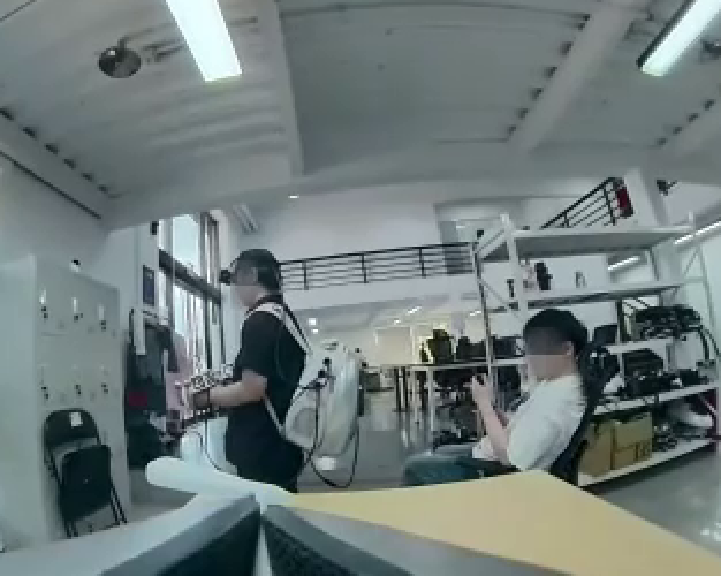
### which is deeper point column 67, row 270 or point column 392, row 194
point column 392, row 194

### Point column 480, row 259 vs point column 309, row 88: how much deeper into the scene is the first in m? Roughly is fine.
0.7 metres

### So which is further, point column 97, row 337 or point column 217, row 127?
point column 217, row 127

